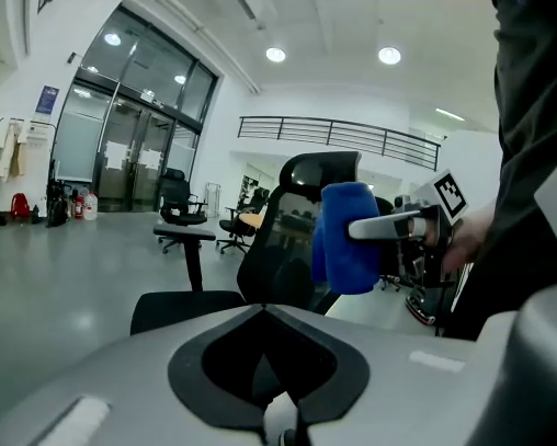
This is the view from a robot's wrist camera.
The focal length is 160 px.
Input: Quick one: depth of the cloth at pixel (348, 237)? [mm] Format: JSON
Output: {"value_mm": 196}
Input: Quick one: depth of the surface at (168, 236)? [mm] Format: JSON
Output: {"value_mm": 533}
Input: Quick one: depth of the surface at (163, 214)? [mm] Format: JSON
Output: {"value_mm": 1922}
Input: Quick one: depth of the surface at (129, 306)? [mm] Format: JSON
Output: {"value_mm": 932}
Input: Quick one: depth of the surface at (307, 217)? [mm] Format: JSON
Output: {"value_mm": 587}
